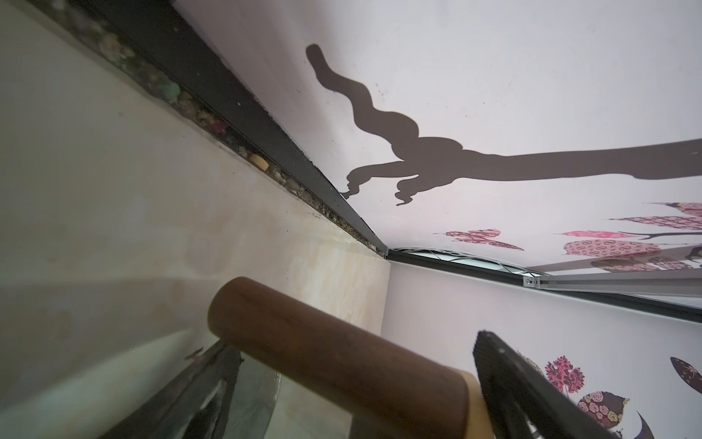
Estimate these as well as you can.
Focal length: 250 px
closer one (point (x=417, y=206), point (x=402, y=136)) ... point (x=402, y=136)
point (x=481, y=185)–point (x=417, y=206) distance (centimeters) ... 10.2
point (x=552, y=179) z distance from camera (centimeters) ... 20.9
